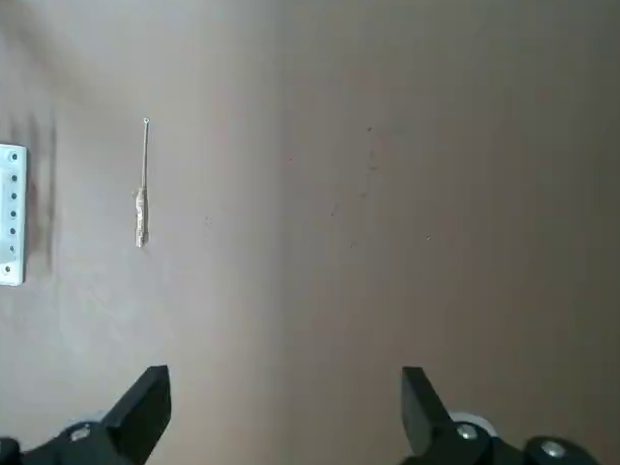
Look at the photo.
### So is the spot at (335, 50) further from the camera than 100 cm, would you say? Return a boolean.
false

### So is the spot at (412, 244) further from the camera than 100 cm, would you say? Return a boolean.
false

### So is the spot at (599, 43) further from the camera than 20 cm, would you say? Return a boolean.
true

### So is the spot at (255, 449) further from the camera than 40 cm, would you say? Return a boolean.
true

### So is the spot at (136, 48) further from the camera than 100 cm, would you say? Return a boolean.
false

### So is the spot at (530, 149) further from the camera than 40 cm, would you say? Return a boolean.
true

